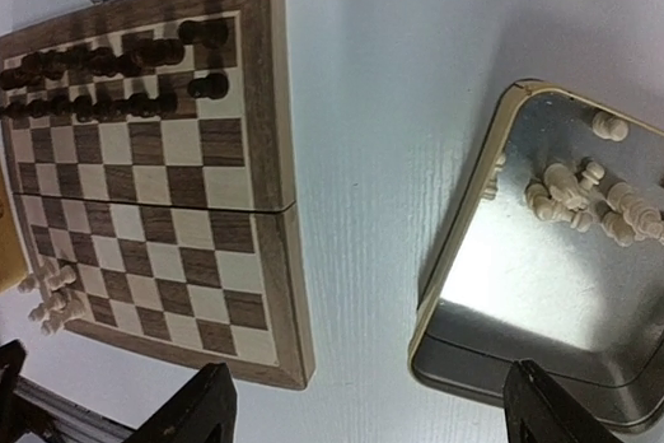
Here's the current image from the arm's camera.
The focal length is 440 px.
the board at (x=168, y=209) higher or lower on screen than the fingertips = higher
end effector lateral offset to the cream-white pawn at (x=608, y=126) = 5.0 in right
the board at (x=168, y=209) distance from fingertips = 9.0 in
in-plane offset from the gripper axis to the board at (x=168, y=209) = 5.3 in left / 2.4 in down
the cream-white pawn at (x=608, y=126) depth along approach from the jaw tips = 5.3 in
